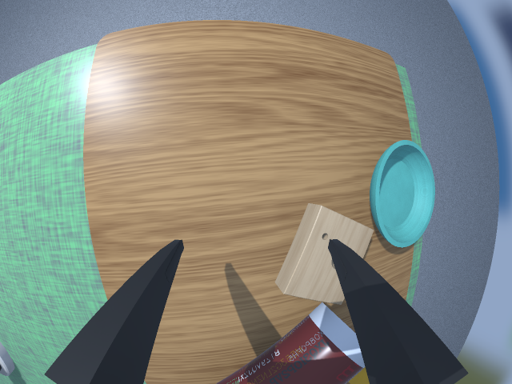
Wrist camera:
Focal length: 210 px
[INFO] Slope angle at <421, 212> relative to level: 58 deg
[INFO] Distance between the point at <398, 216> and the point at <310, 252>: 114 mm
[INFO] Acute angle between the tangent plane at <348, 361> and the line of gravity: 67 deg
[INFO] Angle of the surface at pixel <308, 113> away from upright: 90 deg
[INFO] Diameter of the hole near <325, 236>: 5 mm
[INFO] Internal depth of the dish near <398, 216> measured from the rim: 19 mm
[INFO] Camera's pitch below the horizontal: 77 deg
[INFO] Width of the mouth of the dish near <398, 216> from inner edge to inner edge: 90 mm
